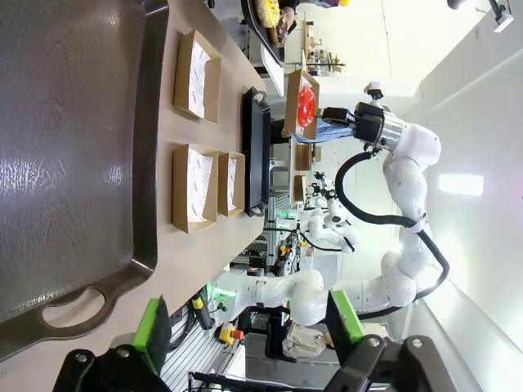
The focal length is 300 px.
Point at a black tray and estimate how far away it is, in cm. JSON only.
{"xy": [257, 110], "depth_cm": 92.8}
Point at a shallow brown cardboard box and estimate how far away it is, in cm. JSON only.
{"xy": [239, 198], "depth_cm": 77.7}
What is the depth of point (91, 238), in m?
0.278
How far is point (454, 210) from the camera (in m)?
2.752
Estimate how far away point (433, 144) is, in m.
0.632
